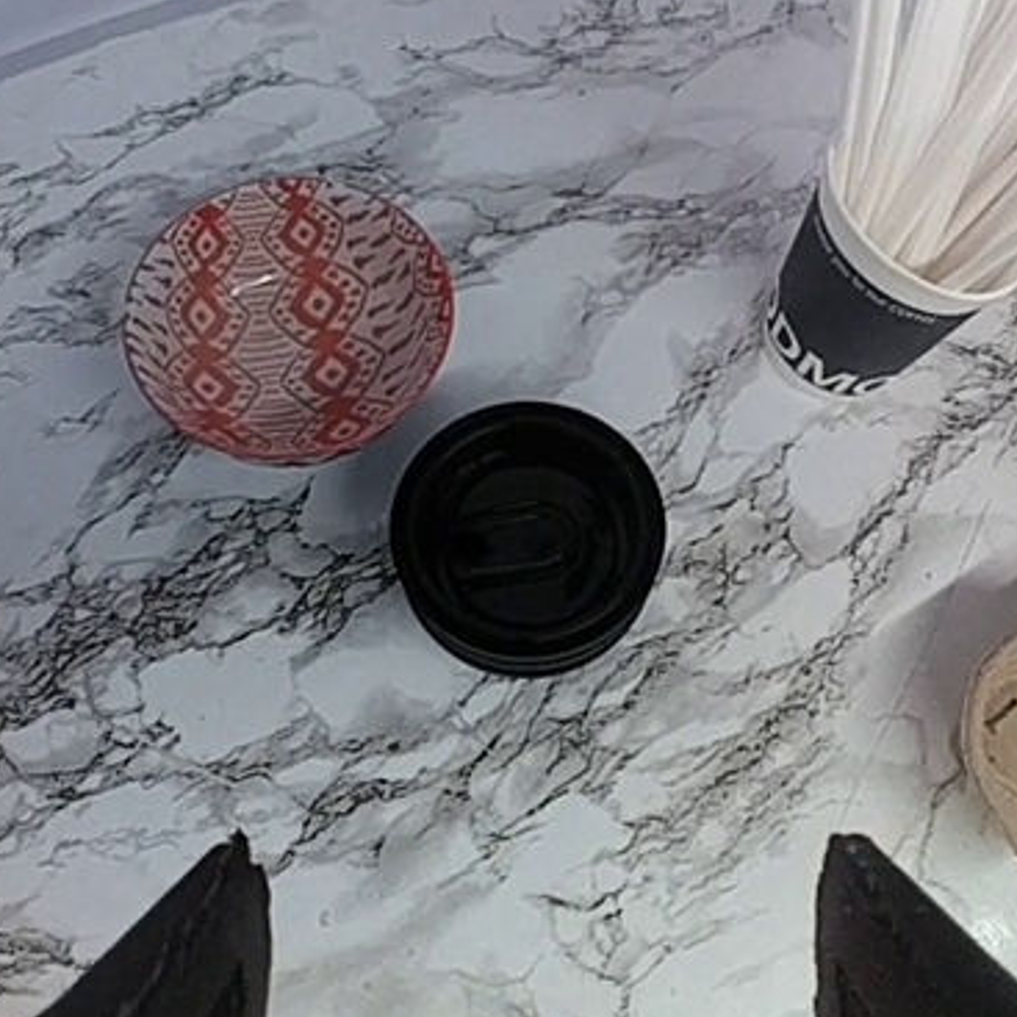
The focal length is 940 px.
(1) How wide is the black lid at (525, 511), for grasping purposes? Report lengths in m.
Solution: Just about 0.089 m.
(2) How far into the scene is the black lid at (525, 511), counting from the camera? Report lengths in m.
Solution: Close to 0.325 m.
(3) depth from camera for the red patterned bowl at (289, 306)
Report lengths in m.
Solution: It's roughly 0.368 m from the lens.
